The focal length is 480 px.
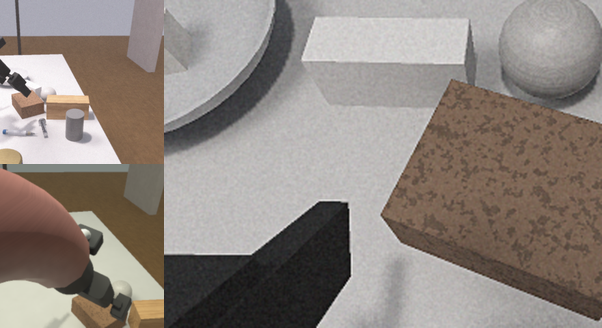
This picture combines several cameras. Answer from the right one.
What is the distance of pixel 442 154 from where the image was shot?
0.715 ft

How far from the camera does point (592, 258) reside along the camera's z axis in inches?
7.14

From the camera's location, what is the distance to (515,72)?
0.238 metres

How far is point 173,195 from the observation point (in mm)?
297

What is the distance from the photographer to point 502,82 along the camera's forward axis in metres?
0.276
